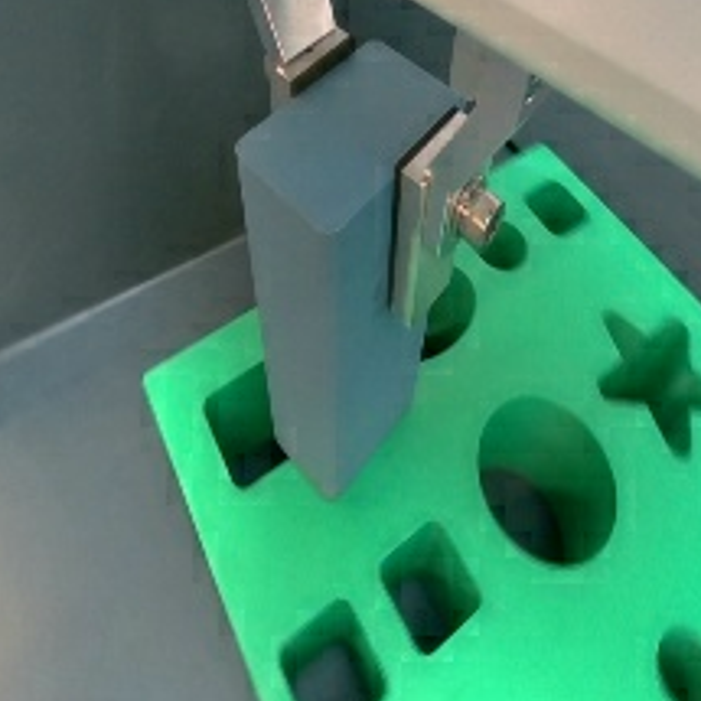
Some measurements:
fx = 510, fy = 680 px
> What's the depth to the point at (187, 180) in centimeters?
27.3 centimetres.
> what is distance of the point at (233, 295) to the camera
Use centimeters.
About 28.6 centimetres.
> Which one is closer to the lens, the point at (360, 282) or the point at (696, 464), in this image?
The nearer one is the point at (360, 282).
